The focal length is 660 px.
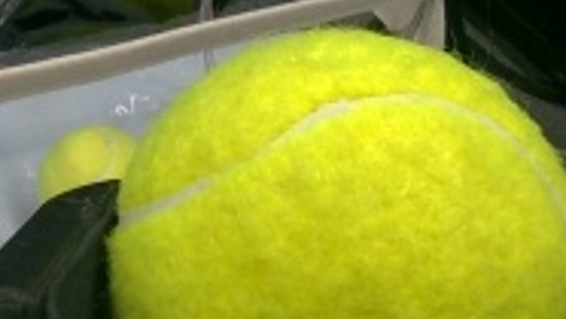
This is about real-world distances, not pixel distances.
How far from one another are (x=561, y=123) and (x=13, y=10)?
1442 mm

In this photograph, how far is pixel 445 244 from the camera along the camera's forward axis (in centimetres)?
7.1

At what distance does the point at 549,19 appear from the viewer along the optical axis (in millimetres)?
1559

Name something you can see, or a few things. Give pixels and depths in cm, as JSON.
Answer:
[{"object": "tennis ball", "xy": [354, 271], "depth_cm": 7.0}]

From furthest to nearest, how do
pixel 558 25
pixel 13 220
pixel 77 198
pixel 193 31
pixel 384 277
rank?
1. pixel 558 25
2. pixel 13 220
3. pixel 193 31
4. pixel 77 198
5. pixel 384 277

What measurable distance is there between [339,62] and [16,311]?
0.046 meters

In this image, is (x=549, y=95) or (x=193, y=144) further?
(x=549, y=95)

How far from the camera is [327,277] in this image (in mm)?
71

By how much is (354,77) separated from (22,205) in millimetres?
369

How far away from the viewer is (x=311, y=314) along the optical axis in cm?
7.1

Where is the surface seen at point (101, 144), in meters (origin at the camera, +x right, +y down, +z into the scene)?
(-0.099, -0.008, 0.361)

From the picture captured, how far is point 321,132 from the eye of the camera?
2.89 inches

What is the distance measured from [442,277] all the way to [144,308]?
0.036m

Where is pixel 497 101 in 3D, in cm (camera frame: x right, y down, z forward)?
(2.7, -0.7, 8.2)

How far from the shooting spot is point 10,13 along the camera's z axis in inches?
14.65

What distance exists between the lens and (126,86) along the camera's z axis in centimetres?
49.0

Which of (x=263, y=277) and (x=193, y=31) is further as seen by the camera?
(x=193, y=31)

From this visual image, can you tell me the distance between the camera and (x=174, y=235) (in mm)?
78
